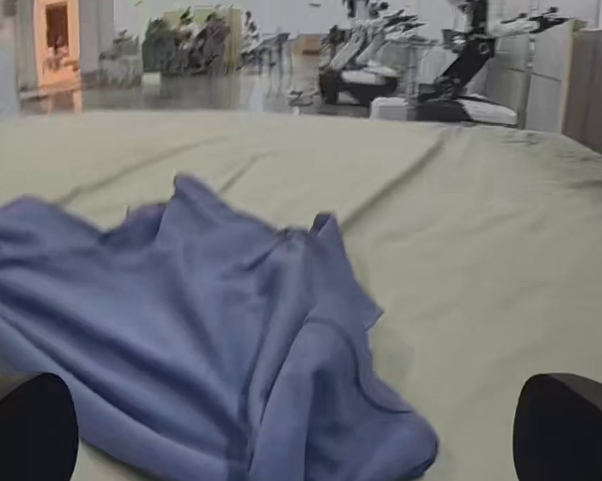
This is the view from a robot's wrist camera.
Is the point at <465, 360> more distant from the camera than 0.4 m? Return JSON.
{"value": false}
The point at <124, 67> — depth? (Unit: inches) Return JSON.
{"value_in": 231.2}
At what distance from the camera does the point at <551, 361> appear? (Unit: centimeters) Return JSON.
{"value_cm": 27.0}
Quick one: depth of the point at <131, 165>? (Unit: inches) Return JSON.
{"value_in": 25.7}
